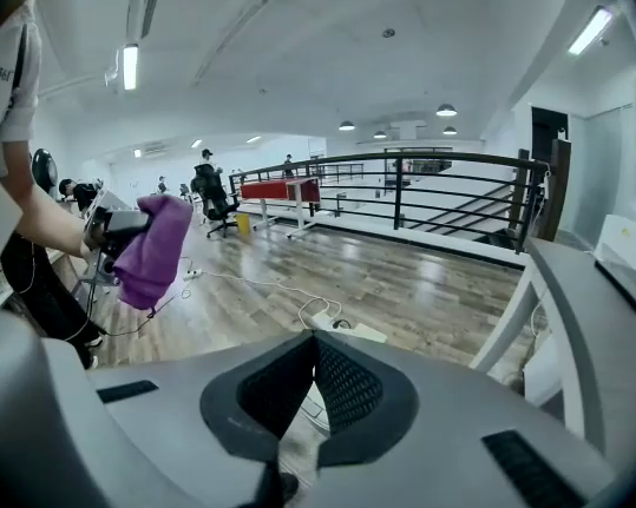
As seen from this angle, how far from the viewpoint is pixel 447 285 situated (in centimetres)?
122.6

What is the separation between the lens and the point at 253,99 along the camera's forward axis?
3.282 m

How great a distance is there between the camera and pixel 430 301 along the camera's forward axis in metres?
1.120

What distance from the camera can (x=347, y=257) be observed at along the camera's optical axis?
178.8 cm

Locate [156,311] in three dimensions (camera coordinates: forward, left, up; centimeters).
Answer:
(118.4, 138.4, -51.6)

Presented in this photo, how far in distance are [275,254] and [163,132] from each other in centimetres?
401.0

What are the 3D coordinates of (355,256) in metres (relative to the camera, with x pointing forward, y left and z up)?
(1.801, -0.385, -0.026)

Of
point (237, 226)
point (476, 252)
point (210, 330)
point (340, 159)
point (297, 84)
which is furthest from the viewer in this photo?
point (297, 84)

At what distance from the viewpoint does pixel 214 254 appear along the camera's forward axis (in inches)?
84.77

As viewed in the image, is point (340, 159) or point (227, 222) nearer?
point (340, 159)

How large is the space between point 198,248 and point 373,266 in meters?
2.462

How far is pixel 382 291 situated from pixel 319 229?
5.069 feet

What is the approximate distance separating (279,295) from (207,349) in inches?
25.03

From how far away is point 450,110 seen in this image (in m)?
2.935

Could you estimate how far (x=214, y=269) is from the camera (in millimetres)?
1793

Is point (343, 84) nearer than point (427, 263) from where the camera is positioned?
No

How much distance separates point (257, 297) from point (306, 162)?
2.095 meters

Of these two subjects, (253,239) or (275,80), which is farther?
(275,80)

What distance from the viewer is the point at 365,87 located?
3.499 metres

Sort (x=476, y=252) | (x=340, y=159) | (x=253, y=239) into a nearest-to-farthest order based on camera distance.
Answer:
(x=476, y=252) < (x=340, y=159) < (x=253, y=239)

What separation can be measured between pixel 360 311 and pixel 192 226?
4.133 m

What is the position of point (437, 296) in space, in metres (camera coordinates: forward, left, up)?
(1.151, -0.863, -0.314)

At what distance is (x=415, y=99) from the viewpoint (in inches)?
142.73
